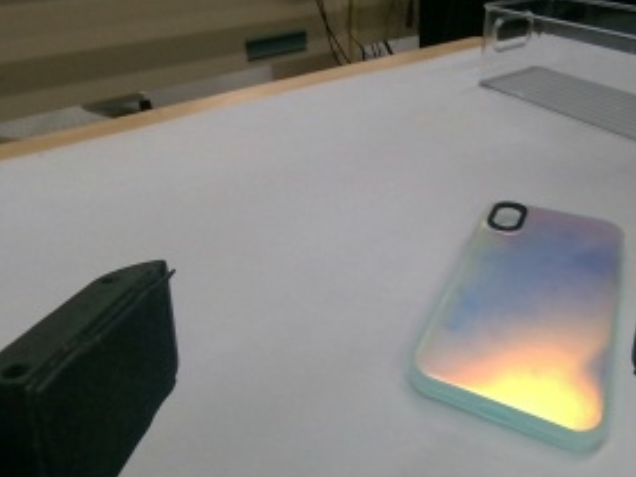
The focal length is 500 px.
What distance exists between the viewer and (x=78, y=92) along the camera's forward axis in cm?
136.4

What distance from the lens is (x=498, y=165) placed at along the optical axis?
34.6 cm

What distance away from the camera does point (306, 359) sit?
0.689 feet

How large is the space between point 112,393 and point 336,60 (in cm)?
175.2

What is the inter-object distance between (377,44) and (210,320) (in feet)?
5.554

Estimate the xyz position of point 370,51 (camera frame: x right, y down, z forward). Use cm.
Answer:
(18.7, -65.7, 174.3)

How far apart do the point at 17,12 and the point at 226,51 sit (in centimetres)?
52.4

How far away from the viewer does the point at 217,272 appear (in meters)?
0.264

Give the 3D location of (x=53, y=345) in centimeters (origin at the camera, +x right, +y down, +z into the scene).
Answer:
(-3.4, 1.4, 6.5)

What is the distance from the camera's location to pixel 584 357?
0.635 ft

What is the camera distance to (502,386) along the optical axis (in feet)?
0.600

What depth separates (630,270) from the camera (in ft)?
0.800

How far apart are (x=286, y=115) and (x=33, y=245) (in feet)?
0.751

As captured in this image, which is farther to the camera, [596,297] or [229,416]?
[596,297]

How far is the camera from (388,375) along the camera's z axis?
0.657 ft

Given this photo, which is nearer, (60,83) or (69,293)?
(69,293)

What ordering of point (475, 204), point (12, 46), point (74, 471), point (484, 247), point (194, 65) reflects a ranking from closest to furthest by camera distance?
point (74, 471)
point (484, 247)
point (475, 204)
point (12, 46)
point (194, 65)

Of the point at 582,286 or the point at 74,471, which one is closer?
the point at 74,471

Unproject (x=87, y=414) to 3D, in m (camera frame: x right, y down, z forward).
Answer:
(-0.030, 0.023, 0.067)

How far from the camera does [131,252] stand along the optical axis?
284 mm

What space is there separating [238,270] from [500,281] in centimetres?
13.3

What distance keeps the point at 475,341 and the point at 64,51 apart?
55.19 inches

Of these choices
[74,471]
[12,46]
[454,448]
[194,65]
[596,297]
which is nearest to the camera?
[74,471]
